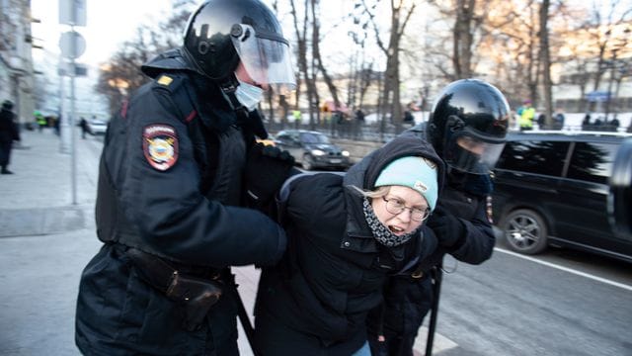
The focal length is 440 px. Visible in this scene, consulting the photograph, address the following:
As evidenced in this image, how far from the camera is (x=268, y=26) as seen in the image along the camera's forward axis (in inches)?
58.9

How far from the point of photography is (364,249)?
1.60m

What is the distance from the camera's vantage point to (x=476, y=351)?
350 cm

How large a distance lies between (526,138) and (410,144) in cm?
596

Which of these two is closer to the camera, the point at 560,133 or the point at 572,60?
the point at 560,133

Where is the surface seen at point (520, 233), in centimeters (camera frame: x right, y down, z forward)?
(306, 83, 660)

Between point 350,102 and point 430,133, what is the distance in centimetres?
3810

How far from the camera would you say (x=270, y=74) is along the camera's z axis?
1501mm

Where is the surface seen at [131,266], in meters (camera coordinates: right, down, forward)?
(-0.56, 0.27, 1.34)

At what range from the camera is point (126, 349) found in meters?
1.36

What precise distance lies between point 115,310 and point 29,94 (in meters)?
52.6

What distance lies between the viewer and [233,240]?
119cm

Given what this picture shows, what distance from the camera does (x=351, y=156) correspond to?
22.5 m

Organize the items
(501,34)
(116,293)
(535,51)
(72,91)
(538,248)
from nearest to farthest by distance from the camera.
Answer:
(116,293) < (538,248) < (72,91) < (501,34) < (535,51)

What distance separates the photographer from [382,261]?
5.49ft

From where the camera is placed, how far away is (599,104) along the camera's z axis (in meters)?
29.5

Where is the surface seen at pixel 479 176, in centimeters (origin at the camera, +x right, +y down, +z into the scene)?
(81, -1, 220)

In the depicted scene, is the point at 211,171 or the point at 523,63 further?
the point at 523,63

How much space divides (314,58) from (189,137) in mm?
28745

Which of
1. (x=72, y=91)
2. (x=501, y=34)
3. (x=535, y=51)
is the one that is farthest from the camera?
(x=535, y=51)

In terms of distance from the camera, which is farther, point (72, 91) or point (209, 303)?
point (72, 91)

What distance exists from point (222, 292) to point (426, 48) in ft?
109

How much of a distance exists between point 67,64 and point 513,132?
767 centimetres
